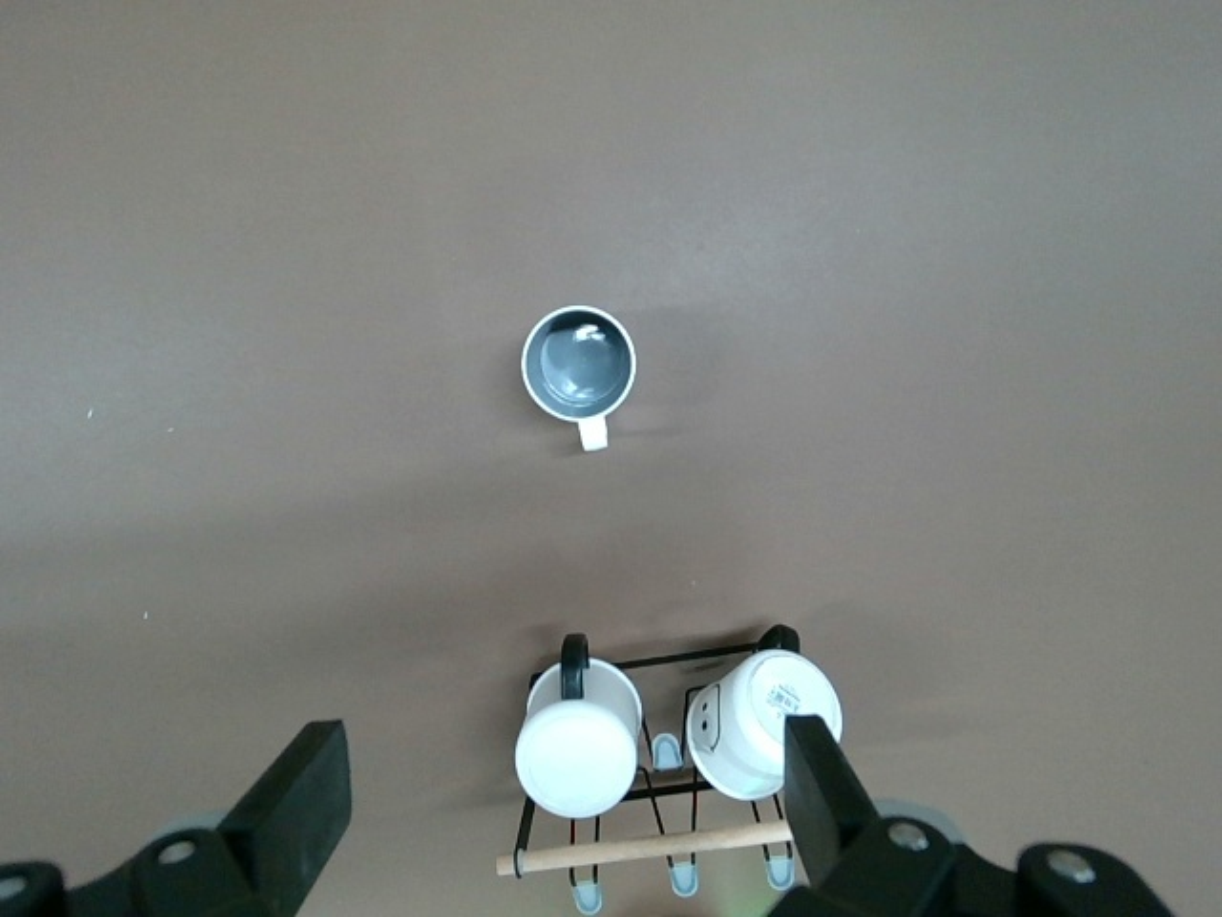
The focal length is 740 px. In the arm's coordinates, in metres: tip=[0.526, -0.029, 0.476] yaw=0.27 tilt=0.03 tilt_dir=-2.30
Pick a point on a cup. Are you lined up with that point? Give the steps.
Cup: pixel (736, 715)
Going straight down, the gripper lands at: (613, 456)
Error right in the image ≈ 0.086 m
Error up in the image ≈ -0.162 m
Image right, in the arm's axes = (cos(yaw), sin(yaw)) = (cos(0.27), sin(0.27)) = (0.964, 0.267)
Image up, in the arm's axes = (-sin(yaw), cos(yaw)) = (-0.267, 0.964)
Move = error right × image right + error up × image up = 0.086 × (0.964, 0.267) + (-0.162) × (-0.267, 0.964) = (0.126, -0.133) m
Goal = tip + move = (0.526, -0.029) + (0.126, -0.133) = (0.652, -0.162) m
Distance to move = √(0.126² + (-0.133)²) = 0.183 m
Lined up (within 0.02 m)? 0.183 ≥ 0.02, so no
